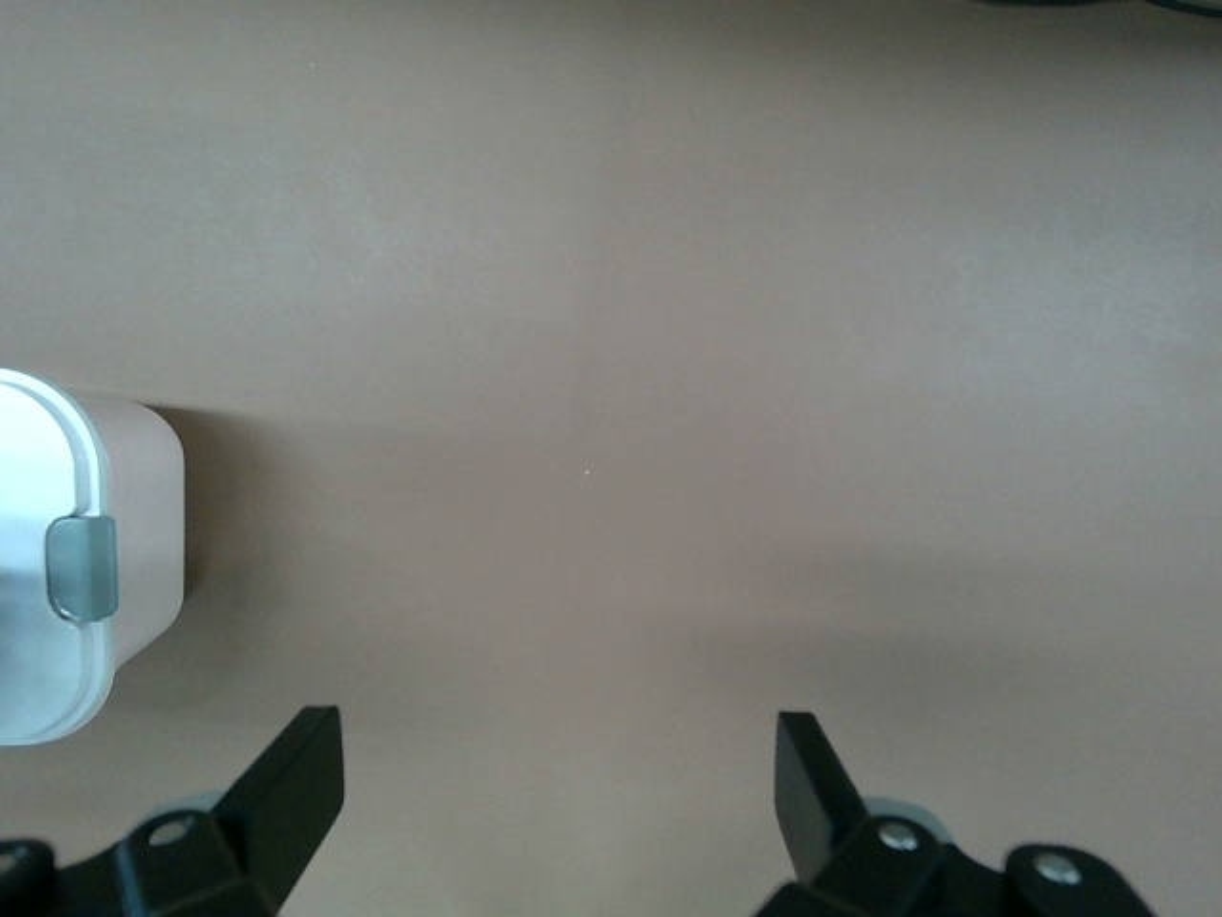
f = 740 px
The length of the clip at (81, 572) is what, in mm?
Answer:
It's 68 mm long.
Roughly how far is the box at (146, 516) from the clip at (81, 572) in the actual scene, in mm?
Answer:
Estimated: 72 mm.
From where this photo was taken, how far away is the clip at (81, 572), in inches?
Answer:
18.2 in.
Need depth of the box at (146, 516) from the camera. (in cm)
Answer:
Approximately 52.8 cm.
